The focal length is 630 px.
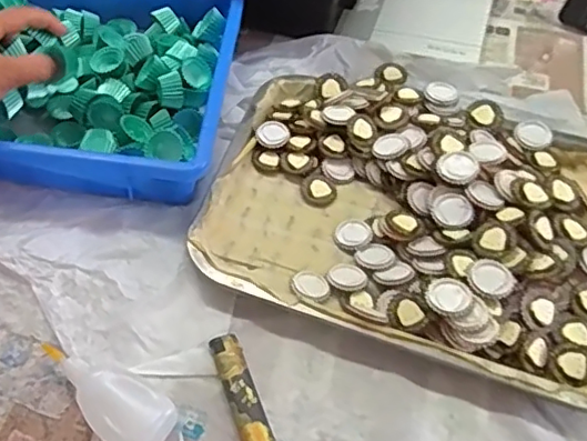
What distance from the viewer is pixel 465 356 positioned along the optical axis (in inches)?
17.75

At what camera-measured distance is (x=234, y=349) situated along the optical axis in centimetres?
44.0

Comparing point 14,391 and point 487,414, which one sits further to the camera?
point 487,414

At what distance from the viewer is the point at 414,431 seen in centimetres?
43.7

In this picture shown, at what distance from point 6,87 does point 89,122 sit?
0.091m

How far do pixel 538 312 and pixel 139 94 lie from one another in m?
0.350

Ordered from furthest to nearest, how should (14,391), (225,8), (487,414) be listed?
(225,8) > (487,414) > (14,391)

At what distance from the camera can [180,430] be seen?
0.412 m

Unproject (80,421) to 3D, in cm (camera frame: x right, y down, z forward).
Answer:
(-14.2, 13.4, 40.6)

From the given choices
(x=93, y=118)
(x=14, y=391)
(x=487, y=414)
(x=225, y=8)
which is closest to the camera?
(x=14, y=391)

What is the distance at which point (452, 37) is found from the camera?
664mm

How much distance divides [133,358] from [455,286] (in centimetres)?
22.3

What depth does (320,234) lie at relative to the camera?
520 mm

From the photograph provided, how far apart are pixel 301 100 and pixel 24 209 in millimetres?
271

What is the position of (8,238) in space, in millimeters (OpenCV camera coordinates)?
(-226, 16, 466)

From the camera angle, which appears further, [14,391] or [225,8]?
[225,8]

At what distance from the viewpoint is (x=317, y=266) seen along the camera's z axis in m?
0.503

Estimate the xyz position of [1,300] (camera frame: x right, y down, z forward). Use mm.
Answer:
(-221, 63, 445)

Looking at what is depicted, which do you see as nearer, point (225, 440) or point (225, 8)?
point (225, 440)

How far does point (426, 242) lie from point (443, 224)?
0.061ft

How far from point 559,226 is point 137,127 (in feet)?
1.070

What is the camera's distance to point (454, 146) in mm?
524

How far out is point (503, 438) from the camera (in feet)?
1.457
